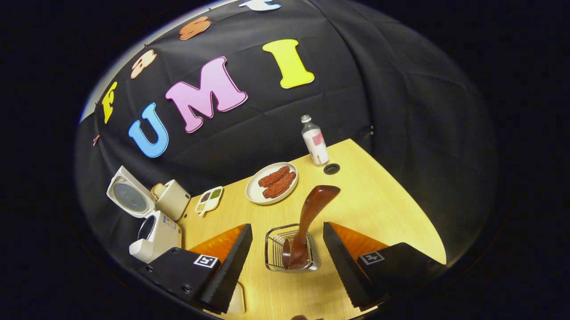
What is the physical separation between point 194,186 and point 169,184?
0.592 ft

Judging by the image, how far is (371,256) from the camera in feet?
0.20

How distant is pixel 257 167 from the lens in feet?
2.34

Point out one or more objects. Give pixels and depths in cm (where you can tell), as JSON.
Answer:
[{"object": "wire chopstick holder", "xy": [292, 249]}, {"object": "wooden spoon", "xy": [304, 220]}, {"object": "bottle", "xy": [315, 142], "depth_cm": 40.1}]

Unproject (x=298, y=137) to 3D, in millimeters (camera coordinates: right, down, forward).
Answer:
(61, -139, 652)

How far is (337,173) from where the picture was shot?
15.56 inches

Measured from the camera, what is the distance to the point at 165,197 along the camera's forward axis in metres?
0.49

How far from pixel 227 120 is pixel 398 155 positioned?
0.86 meters

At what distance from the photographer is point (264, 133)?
0.62 meters

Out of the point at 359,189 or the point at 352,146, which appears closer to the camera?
the point at 359,189

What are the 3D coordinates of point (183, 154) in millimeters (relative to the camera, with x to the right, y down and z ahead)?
(-541, -54, 618)

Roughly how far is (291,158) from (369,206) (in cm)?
49.1

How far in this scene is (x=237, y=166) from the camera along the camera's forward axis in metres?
0.70

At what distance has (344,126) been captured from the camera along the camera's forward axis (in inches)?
25.56

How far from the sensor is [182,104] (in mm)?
486

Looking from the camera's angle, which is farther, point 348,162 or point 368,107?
point 368,107

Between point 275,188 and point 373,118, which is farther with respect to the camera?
point 373,118

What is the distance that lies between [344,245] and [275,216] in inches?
11.52
